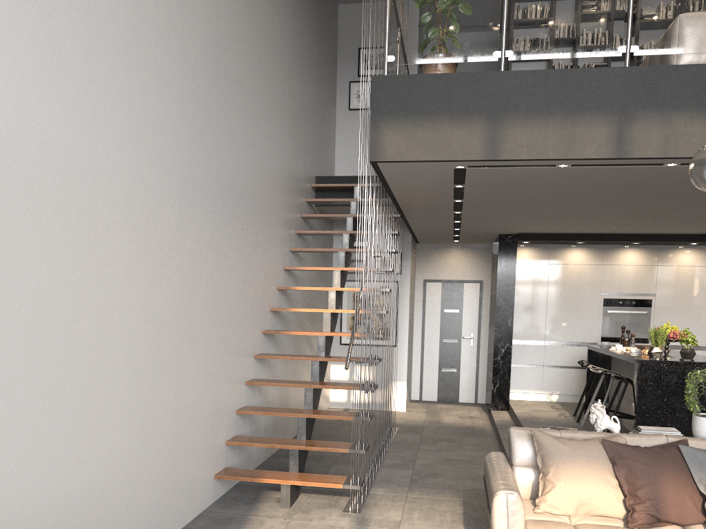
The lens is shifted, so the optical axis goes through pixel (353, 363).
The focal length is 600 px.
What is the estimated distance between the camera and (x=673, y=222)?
275 inches

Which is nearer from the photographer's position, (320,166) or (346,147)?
(320,166)

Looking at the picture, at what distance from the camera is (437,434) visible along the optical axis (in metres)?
7.61

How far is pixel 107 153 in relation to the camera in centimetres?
317

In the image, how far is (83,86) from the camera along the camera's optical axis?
2.95 meters

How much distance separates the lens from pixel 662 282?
8.54m

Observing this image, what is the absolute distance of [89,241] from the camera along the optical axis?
3.05 metres

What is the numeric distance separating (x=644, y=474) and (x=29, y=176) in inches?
139

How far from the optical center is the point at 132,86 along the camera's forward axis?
3.39 metres

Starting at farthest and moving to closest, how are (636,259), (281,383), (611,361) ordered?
(636,259), (611,361), (281,383)

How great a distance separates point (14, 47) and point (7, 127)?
339 mm

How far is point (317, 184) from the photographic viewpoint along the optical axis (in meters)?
7.58

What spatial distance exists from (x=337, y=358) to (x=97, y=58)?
3.12 m

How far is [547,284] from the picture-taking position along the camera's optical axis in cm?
879

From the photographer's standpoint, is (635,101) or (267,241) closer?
(635,101)

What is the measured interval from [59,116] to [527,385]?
7.48m

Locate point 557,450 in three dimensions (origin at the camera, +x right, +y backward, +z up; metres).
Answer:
(1.26, -3.71, -0.54)

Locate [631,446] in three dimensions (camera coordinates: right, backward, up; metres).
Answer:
(1.69, -3.65, -0.51)

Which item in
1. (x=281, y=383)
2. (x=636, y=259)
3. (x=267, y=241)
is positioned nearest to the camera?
(x=281, y=383)

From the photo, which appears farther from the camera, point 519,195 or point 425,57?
point 519,195

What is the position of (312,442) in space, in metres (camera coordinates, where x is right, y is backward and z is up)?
(-0.34, -5.06, -0.67)

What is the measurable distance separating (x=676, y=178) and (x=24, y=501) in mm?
4917

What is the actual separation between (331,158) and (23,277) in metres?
6.75
